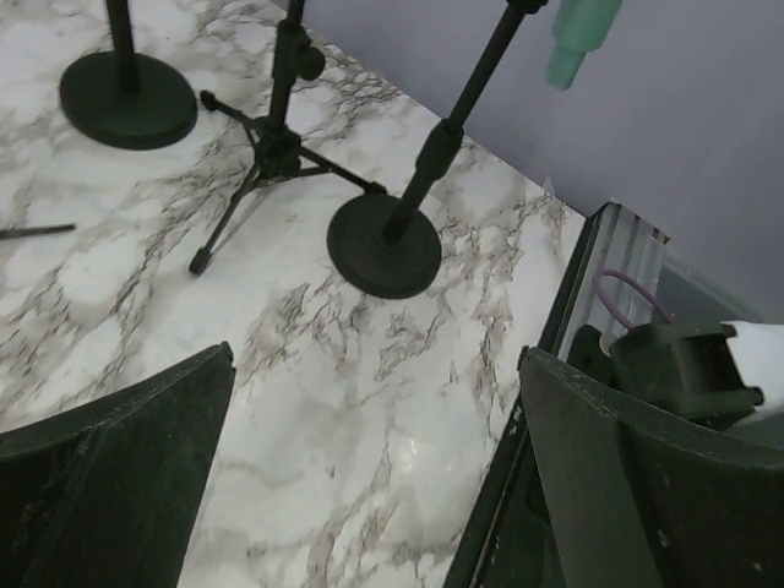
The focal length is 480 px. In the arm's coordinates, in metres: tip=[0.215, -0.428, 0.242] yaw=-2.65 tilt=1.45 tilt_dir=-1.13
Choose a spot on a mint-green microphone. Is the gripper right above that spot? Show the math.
Mint-green microphone: at (583, 21)
Spot straight below the gripper: (280, 492)
Offset right in the picture ≈ 0.108 m
Offset up in the picture ≈ 0.209 m
Picture right, in the arm's axes = (cos(yaw), sin(yaw)) = (cos(-2.65), sin(-2.65)) = (-0.882, -0.472)
Picture up, in the arm's axes = (-sin(yaw), cos(yaw)) = (0.472, -0.882)
Move = offset right × picture right + offset up × picture up = 0.108 × (-0.882, -0.472) + 0.209 × (0.472, -0.882) = (0.003, -0.235) m
Target = tip + move = (0.215, -0.428) + (0.003, -0.235) = (0.218, -0.663) m
Distance to move = √(0.003² + (-0.235)²) = 0.235 m
Lined up (within 0.02 m)? 0.235 ≥ 0.02, so no
